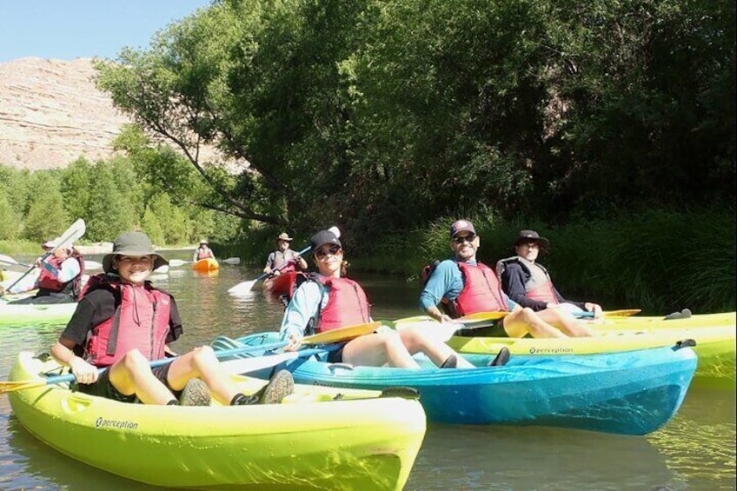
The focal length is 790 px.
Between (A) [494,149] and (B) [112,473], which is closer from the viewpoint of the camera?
(B) [112,473]

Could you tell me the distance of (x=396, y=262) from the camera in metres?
17.9

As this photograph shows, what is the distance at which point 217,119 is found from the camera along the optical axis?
85.0 ft

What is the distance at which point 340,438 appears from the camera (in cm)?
305

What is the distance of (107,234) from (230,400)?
170 ft

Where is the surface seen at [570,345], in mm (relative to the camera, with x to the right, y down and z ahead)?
(1338, 662, 5262)

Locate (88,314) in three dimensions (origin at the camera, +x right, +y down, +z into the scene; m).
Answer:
(-1.39, 0.34, 3.95)

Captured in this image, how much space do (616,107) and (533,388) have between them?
24.9 ft

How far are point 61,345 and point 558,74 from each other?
1045cm

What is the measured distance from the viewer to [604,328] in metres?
5.90

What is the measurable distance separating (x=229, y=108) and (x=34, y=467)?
21532mm

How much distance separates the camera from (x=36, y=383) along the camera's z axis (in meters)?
4.23

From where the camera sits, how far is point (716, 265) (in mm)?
7844

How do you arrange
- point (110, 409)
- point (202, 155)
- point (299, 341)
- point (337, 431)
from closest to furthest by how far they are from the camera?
point (337, 431) < point (110, 409) < point (299, 341) < point (202, 155)

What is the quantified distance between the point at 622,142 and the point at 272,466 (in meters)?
9.24

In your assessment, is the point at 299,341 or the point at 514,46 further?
the point at 514,46

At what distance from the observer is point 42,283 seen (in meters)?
10.1

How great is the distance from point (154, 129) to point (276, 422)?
25.9m

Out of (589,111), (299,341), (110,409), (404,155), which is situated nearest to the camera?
(110,409)

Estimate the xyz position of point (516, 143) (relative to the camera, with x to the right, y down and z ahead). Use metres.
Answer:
(2.57, -1.76, 13.79)

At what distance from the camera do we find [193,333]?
31.0 ft

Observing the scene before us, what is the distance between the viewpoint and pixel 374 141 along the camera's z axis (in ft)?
61.0

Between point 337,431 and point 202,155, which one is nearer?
point 337,431
